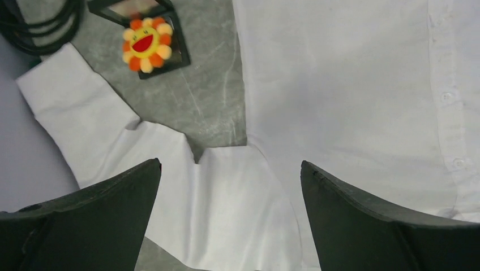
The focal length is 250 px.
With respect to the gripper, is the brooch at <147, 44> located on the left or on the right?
left
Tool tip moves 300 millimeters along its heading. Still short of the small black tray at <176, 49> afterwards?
no
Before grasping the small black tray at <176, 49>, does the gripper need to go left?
yes
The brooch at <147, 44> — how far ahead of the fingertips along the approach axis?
184 millimeters
